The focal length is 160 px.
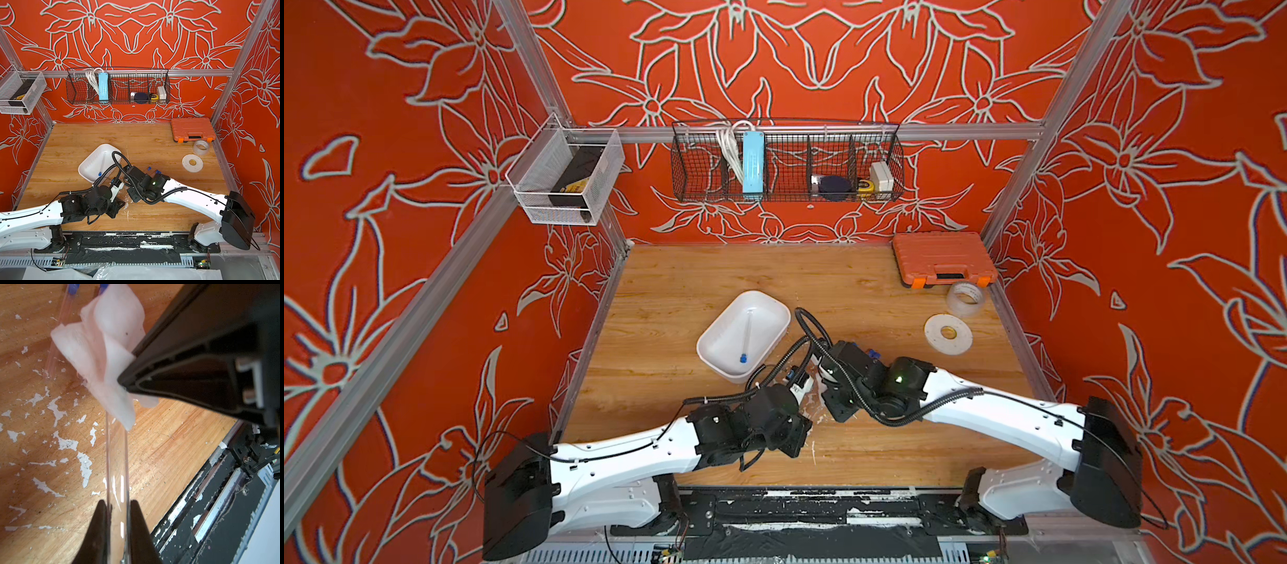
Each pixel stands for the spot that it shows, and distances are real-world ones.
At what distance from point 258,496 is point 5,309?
0.478 m

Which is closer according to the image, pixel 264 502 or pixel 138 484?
pixel 138 484

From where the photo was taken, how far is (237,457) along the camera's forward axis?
1.006 ft

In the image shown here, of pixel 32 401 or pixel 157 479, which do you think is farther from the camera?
pixel 157 479

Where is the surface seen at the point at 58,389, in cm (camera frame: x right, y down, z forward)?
(-10.3, -4.1, 18.6)

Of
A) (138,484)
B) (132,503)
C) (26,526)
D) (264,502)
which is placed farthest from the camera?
(264,502)

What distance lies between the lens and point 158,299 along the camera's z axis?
0.305 metres

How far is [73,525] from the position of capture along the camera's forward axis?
166 mm

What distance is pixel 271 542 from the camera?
0.303m

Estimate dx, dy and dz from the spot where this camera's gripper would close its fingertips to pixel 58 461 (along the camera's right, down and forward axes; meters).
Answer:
(-0.082, -0.007, 0.075)

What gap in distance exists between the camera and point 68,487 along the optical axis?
0.171m

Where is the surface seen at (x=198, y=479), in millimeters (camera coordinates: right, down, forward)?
(90, 81, 263)

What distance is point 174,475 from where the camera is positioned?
0.788ft

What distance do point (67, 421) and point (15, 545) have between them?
4.88 inches

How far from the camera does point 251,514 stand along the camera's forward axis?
0.296 meters

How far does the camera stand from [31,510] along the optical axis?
0.151 meters

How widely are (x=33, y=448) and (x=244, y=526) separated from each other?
335mm

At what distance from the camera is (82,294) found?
0.229 meters

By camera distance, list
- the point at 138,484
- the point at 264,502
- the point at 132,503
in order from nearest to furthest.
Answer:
the point at 132,503
the point at 138,484
the point at 264,502

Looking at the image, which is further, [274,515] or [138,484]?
[274,515]

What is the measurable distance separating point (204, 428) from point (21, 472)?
0.895 feet

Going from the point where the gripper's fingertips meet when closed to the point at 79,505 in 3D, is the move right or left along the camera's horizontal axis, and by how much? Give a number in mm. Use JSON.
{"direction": "left", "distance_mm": 57}

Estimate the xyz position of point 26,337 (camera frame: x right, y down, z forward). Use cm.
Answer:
(-14.3, -10.2, 17.9)

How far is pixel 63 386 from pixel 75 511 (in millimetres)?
141

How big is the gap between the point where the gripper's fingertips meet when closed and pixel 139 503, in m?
0.120

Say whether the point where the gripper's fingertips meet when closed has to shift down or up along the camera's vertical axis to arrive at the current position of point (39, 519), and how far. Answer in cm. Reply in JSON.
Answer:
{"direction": "down", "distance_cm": 4.4}
